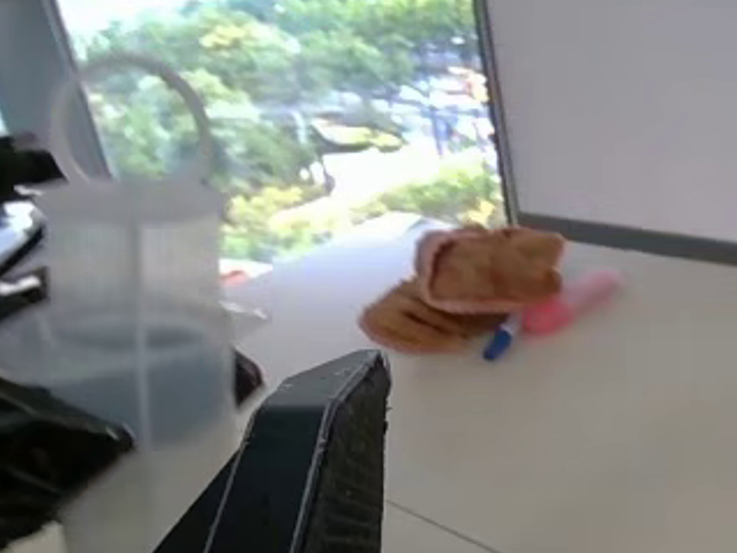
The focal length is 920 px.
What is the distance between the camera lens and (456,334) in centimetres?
69.6

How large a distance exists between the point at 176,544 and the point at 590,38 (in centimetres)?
88.2

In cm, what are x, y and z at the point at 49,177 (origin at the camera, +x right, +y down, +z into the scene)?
(-9.3, -2.9, 28.4)

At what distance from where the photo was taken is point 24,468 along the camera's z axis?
207mm

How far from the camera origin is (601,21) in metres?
0.867

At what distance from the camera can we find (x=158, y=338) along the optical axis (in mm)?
201

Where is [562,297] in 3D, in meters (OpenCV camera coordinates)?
(0.159, 0.017, 0.738)

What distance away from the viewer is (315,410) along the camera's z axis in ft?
0.257

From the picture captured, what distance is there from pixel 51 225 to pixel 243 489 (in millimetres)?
148

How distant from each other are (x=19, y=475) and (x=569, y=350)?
537 mm

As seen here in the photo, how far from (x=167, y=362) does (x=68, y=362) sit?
0.021 metres

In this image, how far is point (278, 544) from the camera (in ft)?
0.215

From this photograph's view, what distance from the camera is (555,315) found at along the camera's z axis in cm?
71.7

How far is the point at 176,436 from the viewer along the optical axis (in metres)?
0.206

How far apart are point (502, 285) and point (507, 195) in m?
0.360

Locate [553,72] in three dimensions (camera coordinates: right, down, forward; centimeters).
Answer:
(18.9, -20.7, 93.6)

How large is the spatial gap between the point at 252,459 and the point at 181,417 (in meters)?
0.137

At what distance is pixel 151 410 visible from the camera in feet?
0.661
